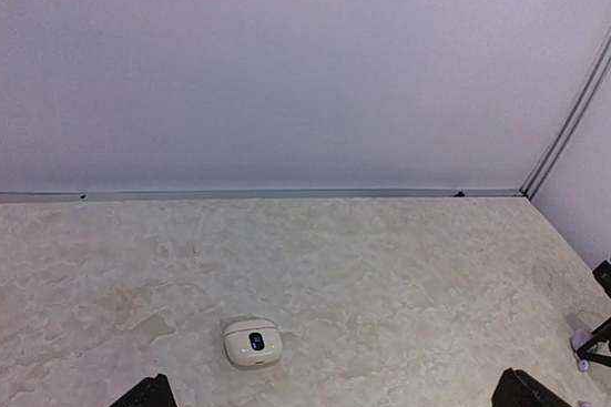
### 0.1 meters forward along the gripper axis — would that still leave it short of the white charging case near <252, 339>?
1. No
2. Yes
2

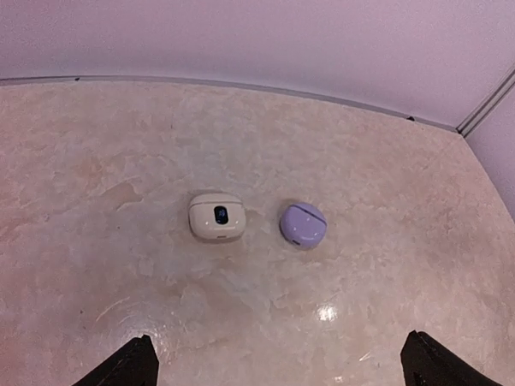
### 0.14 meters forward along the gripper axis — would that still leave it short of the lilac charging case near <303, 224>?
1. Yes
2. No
1

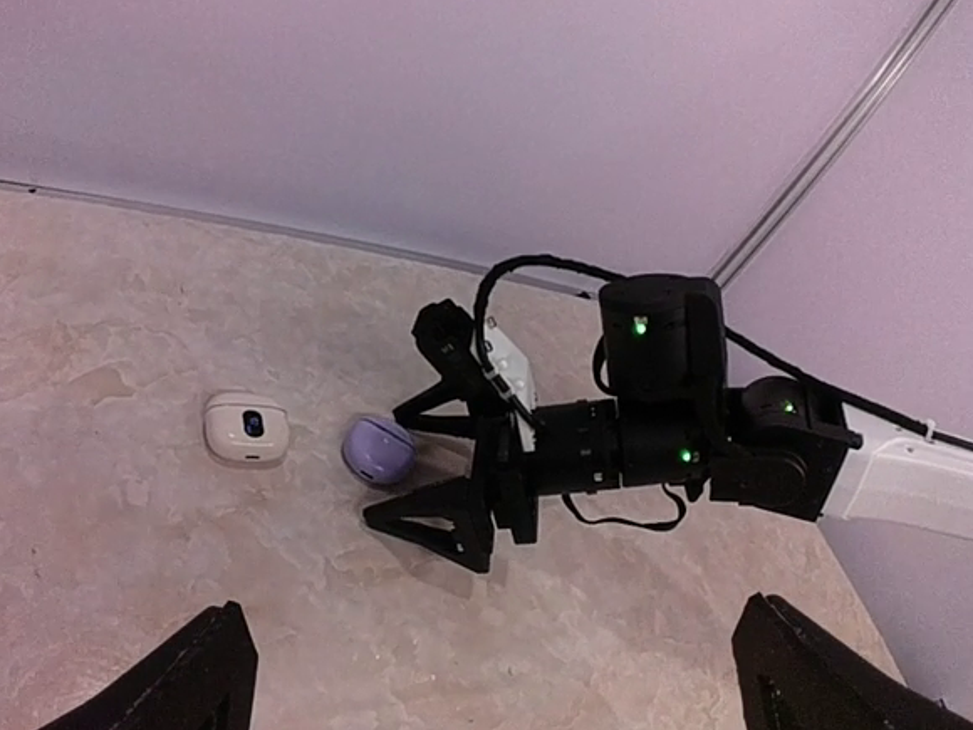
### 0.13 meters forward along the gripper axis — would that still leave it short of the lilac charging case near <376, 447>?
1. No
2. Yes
2

